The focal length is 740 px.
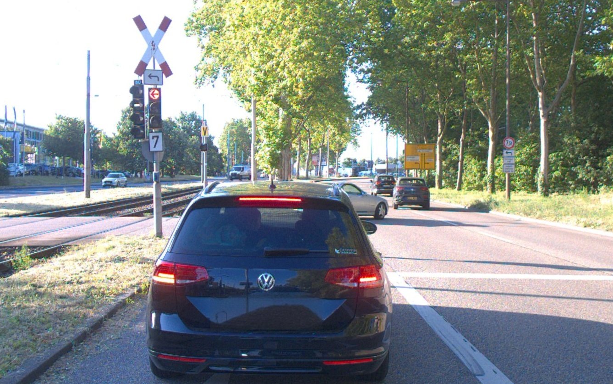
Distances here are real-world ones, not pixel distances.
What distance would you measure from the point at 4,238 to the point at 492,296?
11.9m

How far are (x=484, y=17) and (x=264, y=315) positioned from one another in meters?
53.6

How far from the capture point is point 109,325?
24.1 ft

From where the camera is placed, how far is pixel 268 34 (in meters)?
36.4

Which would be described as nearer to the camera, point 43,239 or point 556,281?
point 556,281

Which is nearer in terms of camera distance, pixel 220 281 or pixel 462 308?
pixel 220 281

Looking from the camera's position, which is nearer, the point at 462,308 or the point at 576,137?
the point at 462,308

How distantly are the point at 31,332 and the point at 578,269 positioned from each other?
9.48m

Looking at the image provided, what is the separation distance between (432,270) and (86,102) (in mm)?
34309

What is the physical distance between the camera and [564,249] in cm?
1616

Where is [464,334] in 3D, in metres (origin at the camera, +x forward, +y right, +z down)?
(7.33, 1.56, 1.34)

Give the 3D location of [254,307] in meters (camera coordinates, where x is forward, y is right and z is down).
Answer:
(4.74, -0.33, 0.70)

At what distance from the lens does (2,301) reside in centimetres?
798

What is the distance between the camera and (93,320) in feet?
24.1

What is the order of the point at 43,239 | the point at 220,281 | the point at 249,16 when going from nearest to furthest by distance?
the point at 220,281, the point at 43,239, the point at 249,16

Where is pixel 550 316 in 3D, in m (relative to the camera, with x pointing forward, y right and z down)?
(8.32, 2.73, 1.33)

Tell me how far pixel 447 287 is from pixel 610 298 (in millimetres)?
2105

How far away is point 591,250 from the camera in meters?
16.1

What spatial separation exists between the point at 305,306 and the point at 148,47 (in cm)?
1164

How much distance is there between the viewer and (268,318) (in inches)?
187

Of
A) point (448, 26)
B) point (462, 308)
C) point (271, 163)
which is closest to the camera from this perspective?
point (462, 308)

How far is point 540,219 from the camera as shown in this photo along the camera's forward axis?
27622mm

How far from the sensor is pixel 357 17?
35518mm
